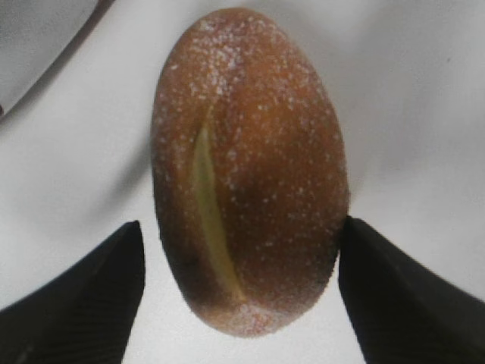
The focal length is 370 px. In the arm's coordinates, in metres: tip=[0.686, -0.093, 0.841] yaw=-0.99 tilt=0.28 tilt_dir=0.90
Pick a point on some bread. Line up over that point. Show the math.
Bread: pixel (250, 171)
Spot straight below the gripper: (240, 246)
Offset right in the image ≈ 0.004 m
Offset up in the image ≈ 0.027 m
Image right, in the arm's axes = (cos(yaw), sin(yaw)) = (cos(-0.99), sin(-0.99)) = (0.549, -0.836)
Image up, in the arm's axes = (-sin(yaw), cos(yaw)) = (0.836, 0.549)
Move = offset right × image right + offset up × image up = 0.004 × (0.549, -0.836) + 0.027 × (0.836, 0.549) = (0.025, 0.011) m
Target = tip + move = (0.686, -0.093) + (0.025, 0.011) = (0.711, -0.082) m
Distance to move = √(0.025² + 0.011²) = 0.027 m
Lined up already (within 0.02 m)? 0.027 ≥ 0.02, so no
